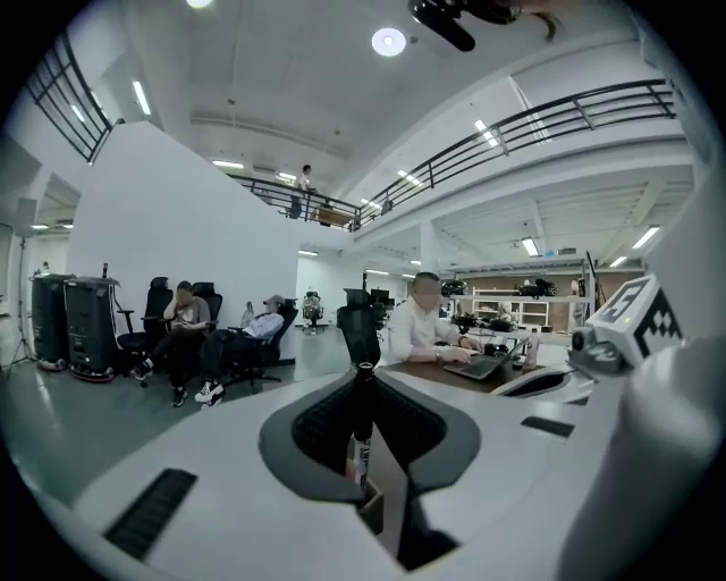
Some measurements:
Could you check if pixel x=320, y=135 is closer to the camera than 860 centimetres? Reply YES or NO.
YES
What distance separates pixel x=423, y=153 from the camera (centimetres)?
423.8 centimetres
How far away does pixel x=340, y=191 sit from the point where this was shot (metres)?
5.490 metres
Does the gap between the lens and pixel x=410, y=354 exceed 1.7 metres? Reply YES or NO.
NO
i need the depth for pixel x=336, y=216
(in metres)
4.207 metres
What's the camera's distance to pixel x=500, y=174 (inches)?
57.3 inches
